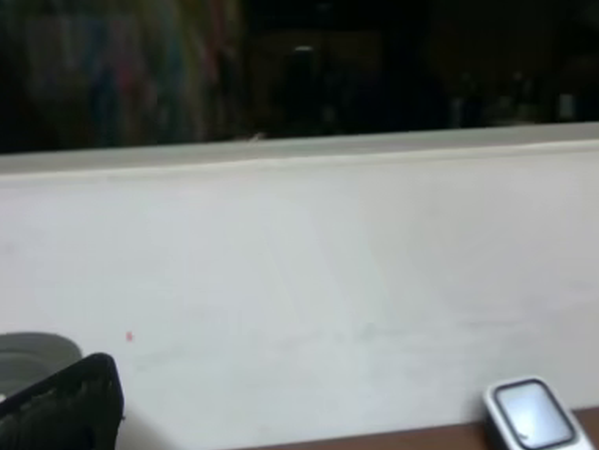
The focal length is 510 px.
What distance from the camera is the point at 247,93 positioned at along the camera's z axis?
63.3cm

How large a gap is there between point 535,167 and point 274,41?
0.341 meters

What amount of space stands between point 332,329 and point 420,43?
14.35 inches

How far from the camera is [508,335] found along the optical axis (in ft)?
2.015

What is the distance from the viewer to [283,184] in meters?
0.558

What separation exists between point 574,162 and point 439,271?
0.653 ft

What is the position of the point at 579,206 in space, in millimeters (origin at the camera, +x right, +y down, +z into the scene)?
(328, -21, 562)

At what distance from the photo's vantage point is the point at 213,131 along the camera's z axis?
2.126 ft

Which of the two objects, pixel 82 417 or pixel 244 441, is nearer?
pixel 82 417

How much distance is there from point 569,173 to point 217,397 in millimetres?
492

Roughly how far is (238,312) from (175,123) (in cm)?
24.3

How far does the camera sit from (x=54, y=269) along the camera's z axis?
0.592 m

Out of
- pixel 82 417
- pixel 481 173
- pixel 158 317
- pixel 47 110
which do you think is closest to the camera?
pixel 82 417

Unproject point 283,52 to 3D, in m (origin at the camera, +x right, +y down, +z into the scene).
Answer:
(-0.018, -0.209, 0.618)

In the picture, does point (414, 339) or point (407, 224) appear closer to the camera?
point (407, 224)

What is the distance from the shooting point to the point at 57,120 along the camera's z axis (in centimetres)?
65.0

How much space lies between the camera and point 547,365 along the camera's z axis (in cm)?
62.9

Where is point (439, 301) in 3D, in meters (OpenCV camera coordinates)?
(0.168, 0.091, 0.598)

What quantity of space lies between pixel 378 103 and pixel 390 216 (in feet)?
0.518

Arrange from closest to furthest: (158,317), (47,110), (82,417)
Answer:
(82,417) < (158,317) < (47,110)

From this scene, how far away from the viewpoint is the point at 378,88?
626mm

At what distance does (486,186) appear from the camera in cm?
55.5

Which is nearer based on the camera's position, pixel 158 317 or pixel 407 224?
pixel 407 224
